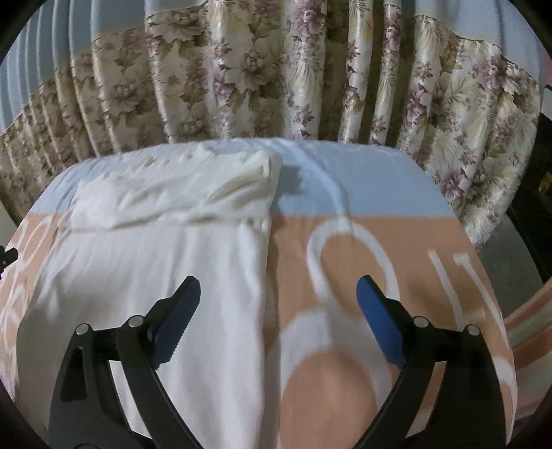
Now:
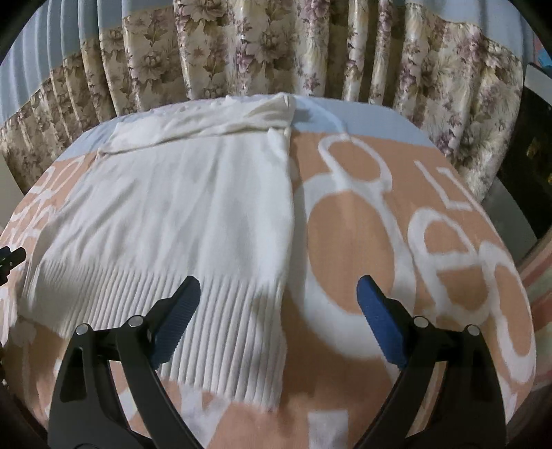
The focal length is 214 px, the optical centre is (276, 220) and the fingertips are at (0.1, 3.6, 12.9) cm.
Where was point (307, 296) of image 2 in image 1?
out of view
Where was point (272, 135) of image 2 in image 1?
[243, 238]
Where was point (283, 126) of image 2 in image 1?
[260, 217]
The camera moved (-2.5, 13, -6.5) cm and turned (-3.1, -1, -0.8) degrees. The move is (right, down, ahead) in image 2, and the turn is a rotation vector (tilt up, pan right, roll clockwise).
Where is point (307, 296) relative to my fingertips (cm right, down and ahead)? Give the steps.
Match in image 1: out of view, so can't triangulate
Estimated depth ≈ 14.8 cm
Right of the camera ≈ 2.3 cm
Down from the camera ≈ 5.5 cm
From the fingertips = (right, down, depth) - fingertips = (2.3, 5.5, 14.8) - (0.1, 3.6, 12.9) = (2.2, 1.9, 1.9) cm
Is that point where the fingertips would close? no
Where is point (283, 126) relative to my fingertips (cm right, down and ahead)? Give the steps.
Match in image 1: (260, 217)
Lens distortion: too large to triangulate
Estimated depth ≈ 31.1 cm
Right of the camera ≈ 1.1 cm
Down from the camera ≈ -14.6 cm
From the fingertips = (right, down, depth) - fingertips = (1.1, -14.6, 31.1) - (0.1, 3.6, 12.9) = (1.0, -18.2, 18.2) cm
Is that point where the fingertips would close? no
